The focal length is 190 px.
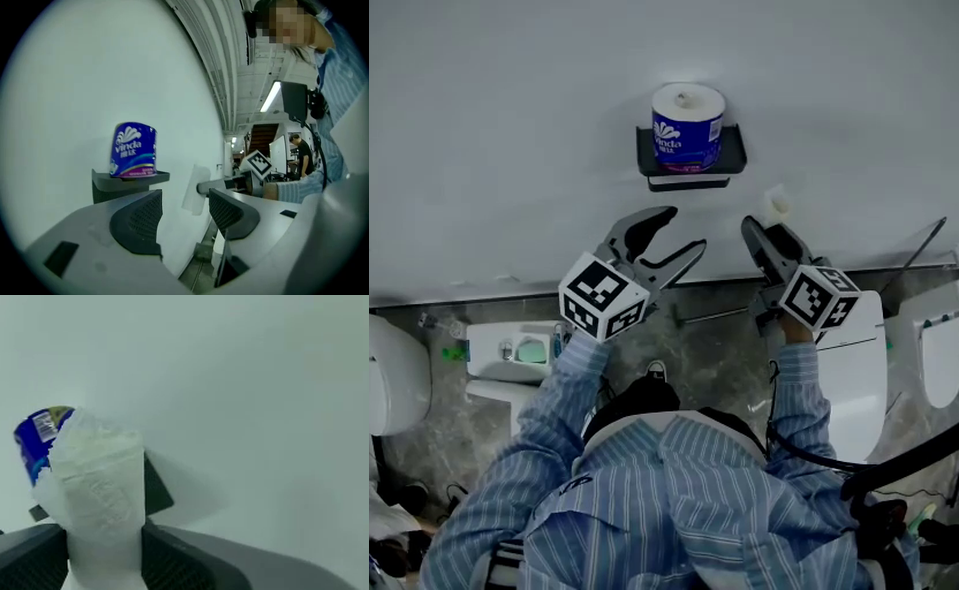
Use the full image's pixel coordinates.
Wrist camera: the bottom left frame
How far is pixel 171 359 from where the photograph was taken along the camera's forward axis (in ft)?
0.774

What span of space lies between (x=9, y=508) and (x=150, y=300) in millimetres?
522

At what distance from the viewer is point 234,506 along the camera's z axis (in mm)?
261

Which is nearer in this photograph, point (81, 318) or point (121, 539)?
point (121, 539)

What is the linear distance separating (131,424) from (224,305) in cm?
20.6

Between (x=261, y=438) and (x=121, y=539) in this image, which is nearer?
(x=121, y=539)

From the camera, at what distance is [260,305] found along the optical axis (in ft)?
0.728

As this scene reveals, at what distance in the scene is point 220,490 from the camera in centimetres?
25.8

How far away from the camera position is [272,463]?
0.250 m

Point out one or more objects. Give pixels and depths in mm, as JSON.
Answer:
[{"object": "old roll", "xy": [104, 515], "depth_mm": 85}]

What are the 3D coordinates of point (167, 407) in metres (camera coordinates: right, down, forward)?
(-0.020, -0.046, 0.245)

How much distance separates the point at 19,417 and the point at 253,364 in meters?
0.405

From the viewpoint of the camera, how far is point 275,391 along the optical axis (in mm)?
237

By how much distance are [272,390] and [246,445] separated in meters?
0.075

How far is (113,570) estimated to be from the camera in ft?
0.308

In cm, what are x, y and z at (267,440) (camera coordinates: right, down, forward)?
(10.5, -0.2, 24.6)

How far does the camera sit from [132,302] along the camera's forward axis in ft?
0.733
